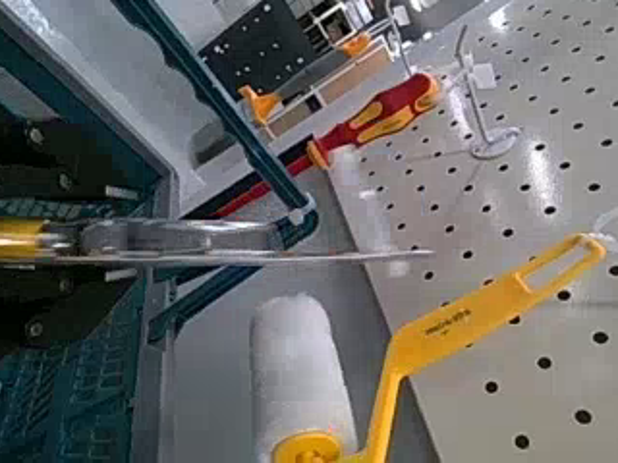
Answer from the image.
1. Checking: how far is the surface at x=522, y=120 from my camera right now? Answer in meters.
0.337 meters or so.
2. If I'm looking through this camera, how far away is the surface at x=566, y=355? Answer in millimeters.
It's roughly 208 millimeters from the lens.
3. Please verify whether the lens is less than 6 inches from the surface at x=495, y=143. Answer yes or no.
No.
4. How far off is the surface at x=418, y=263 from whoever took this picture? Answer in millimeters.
Roughly 298 millimeters.
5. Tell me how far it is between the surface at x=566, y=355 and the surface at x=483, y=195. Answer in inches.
Best guess: 5.2 inches.
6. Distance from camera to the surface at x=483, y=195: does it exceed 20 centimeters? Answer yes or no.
Yes.
